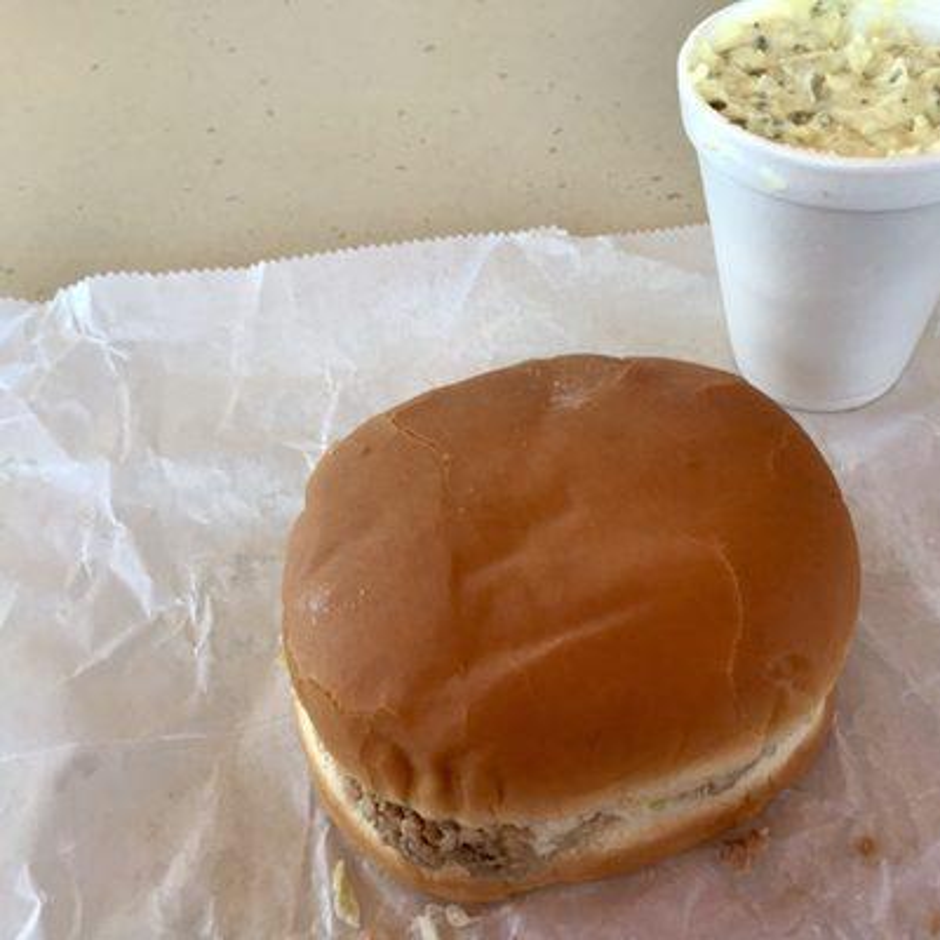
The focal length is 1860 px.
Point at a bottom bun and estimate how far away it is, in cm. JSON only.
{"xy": [588, 844], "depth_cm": 34.3}
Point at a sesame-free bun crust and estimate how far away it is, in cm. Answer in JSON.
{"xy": [567, 595], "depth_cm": 33.5}
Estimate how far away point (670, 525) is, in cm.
34.5
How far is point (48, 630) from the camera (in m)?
0.384
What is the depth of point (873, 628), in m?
0.393
